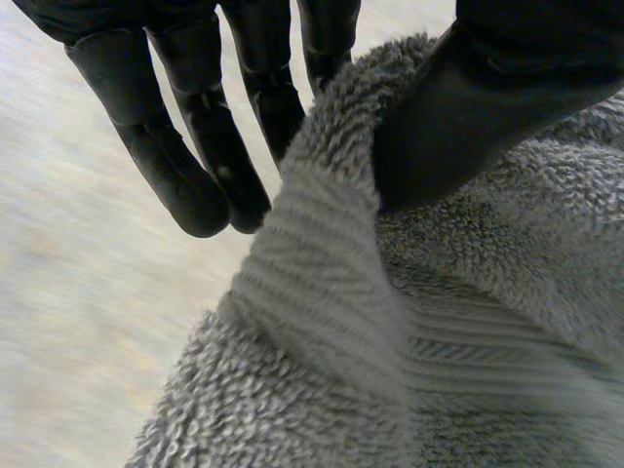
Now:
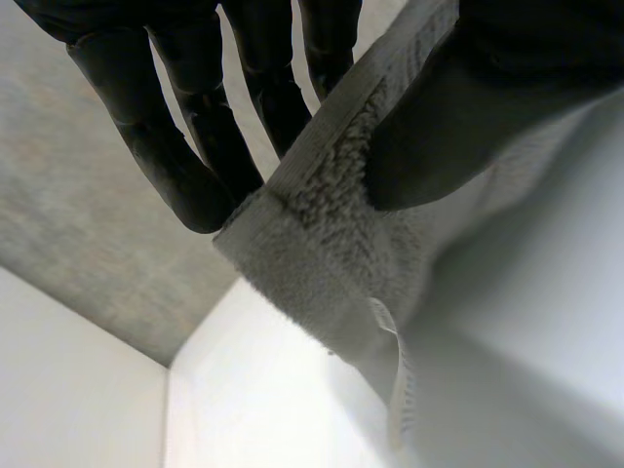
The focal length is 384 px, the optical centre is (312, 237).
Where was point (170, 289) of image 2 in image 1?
out of view
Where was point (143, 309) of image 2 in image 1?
out of view
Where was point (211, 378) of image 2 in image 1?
out of view
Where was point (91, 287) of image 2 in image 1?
out of view
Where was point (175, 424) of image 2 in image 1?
out of view
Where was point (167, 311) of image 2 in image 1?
out of view
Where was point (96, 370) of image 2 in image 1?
out of view
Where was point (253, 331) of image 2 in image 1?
out of view
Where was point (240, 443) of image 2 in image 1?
out of view
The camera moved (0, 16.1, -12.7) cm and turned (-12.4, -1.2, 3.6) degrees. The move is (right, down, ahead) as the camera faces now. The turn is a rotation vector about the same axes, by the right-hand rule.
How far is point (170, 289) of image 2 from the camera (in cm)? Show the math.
Same point in image 1: out of view, so can't triangulate
Depth ~ 72.7 cm
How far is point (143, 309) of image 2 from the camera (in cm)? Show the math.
Same point in image 1: out of view, so can't triangulate
Depth ~ 71.8 cm
